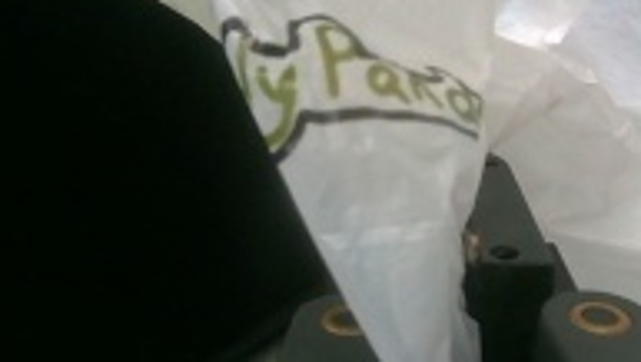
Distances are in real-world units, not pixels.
Query: Distance from pixel (350, 257) to pixel (383, 343)? Answer in a sentence.
Result: The straight-line distance between pixel (383, 343) and pixel (350, 257) is 0.9 centimeters.
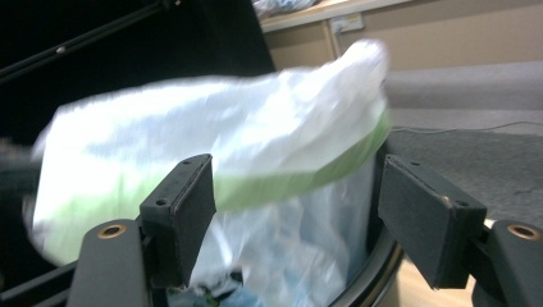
Query: Distance from pixel (224, 47) to pixel (402, 233)? Answer in a sentence.
Result: The straight-line distance between pixel (402, 233) and pixel (224, 47) is 155.4 centimeters.
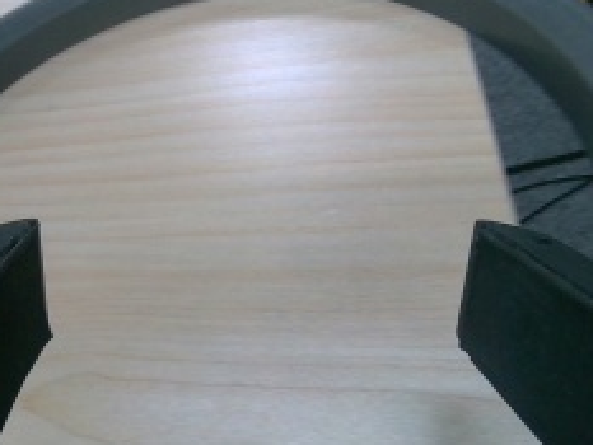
Query: Distance from pixel (553, 280) to pixel (207, 291)? Answer in a sentence.
Result: The straight-line distance between pixel (207, 291) and pixel (553, 280) is 9.4 centimeters.
